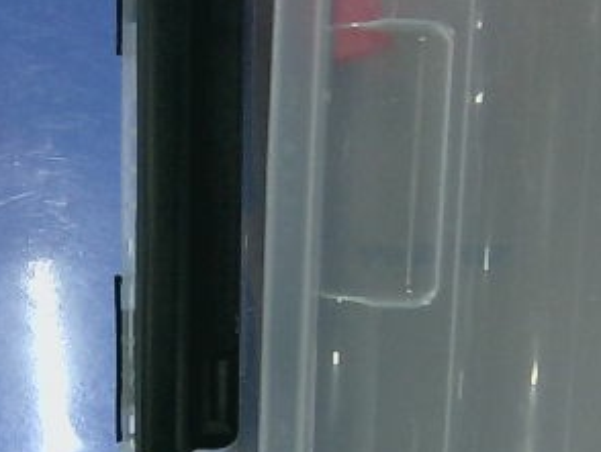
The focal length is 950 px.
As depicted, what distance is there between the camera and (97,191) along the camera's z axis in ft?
1.476

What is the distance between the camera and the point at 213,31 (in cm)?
28.2

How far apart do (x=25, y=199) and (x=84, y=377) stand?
0.090 meters

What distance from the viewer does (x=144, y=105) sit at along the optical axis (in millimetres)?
276

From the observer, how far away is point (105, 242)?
451 mm

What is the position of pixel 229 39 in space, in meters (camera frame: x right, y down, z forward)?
(-0.021, -0.055, 0.284)

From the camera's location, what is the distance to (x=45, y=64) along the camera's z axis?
0.445 m

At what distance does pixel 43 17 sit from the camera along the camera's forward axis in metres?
0.444

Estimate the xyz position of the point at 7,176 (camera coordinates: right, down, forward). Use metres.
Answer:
(-0.140, -0.023, 0.447)

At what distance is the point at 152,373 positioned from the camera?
0.279 m

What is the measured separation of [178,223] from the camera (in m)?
0.279

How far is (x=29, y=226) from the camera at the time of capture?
0.449m

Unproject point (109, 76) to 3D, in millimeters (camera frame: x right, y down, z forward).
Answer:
(-90, -70, 447)
